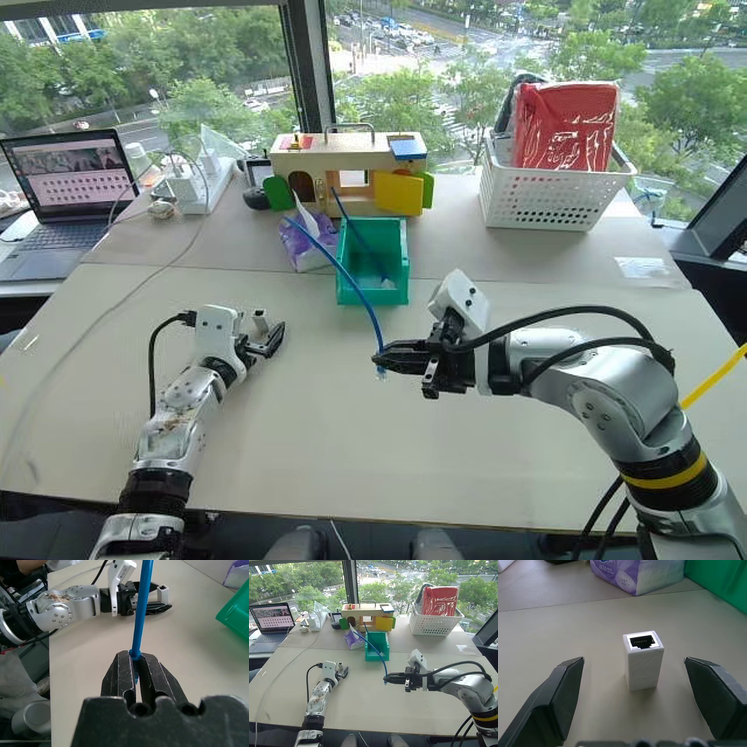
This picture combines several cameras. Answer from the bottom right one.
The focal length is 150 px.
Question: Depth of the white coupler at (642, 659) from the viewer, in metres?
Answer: It's about 0.087 m away.

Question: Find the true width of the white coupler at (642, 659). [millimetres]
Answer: I'd estimate 21 mm.

